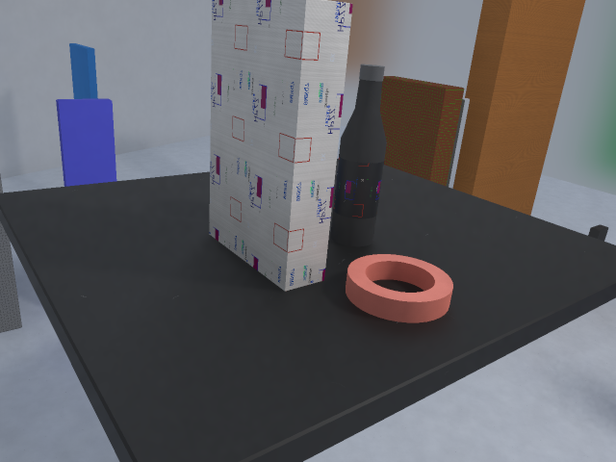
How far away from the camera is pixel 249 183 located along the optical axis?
22.84 inches

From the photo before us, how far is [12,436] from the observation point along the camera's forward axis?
4.718 ft

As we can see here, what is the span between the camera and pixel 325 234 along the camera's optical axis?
565 mm

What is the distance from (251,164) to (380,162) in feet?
0.59

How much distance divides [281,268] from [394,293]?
0.403ft

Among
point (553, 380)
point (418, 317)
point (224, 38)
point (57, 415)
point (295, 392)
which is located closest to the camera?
point (295, 392)

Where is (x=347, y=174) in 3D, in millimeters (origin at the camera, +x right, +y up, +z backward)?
(51, 72, -660)

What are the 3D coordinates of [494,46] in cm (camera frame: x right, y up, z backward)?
(86.7, 85.8, -239.0)

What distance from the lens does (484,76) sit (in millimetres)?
2454

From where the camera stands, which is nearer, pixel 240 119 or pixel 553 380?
pixel 240 119

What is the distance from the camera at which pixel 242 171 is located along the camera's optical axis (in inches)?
23.22

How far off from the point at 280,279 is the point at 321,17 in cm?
26.7

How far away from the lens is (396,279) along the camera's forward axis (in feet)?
1.99

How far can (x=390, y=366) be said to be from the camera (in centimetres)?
44.8

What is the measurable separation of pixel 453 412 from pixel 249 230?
1350 millimetres

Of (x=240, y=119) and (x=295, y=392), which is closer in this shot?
(x=295, y=392)

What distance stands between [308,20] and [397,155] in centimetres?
207.3

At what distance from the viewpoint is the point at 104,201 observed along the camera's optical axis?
2.541ft

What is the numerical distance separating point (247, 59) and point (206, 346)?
297 millimetres

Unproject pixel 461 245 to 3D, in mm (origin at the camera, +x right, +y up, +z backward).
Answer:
(217, -21, -725)

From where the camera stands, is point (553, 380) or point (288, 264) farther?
point (553, 380)

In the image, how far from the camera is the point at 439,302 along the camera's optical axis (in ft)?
1.71

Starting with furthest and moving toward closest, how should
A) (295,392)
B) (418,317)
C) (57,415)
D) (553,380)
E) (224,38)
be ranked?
(553,380) → (57,415) → (224,38) → (418,317) → (295,392)
